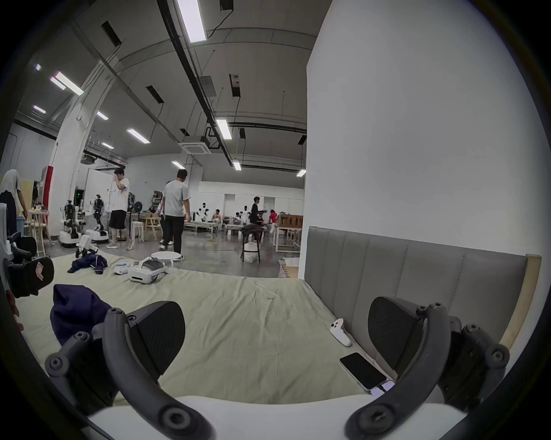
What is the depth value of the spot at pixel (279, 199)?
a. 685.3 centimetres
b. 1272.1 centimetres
a
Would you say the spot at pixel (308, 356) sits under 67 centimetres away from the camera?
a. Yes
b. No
a
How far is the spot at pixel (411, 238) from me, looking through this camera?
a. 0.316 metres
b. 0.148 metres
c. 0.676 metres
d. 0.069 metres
a
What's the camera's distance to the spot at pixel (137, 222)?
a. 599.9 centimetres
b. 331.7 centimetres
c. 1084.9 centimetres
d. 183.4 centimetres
b
